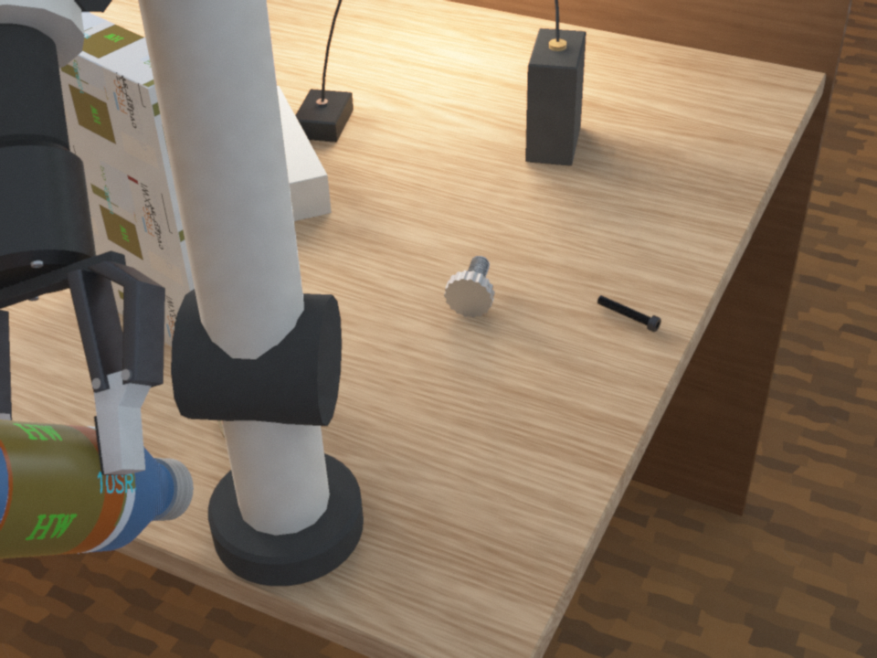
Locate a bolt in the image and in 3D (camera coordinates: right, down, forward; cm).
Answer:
(630, 313), at (18.6, -1.5, 115.1)

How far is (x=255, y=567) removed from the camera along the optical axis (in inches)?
35.83

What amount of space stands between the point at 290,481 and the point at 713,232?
1.951 feet

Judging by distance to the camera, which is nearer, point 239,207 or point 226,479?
point 239,207

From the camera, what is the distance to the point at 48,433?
479 mm

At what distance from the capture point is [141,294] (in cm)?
49.5

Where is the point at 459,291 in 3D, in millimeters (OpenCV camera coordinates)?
(21, -37, 1151)

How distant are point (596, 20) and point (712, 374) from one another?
0.612 meters

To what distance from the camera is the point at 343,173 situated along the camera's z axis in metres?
1.373

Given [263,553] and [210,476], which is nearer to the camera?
[263,553]

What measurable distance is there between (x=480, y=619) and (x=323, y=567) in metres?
0.127

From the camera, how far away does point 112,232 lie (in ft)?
3.620

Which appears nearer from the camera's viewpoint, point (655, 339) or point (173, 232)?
point (173, 232)

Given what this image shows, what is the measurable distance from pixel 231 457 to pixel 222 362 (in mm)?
110

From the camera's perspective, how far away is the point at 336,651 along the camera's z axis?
1.882 metres

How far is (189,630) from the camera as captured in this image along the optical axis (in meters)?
1.920

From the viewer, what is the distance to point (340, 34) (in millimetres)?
1641

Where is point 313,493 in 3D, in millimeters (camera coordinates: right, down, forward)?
(-96, 126, 912)
